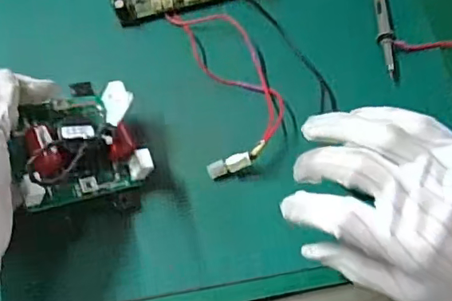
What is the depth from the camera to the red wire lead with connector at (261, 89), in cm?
41.1
